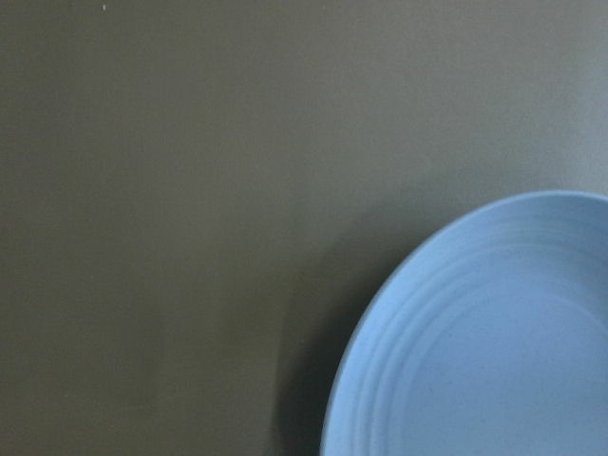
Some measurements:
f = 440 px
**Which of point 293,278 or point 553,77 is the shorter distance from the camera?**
point 293,278

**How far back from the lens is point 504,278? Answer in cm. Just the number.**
21.3

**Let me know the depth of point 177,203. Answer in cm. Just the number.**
18.7

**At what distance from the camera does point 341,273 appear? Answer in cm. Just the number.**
20.1

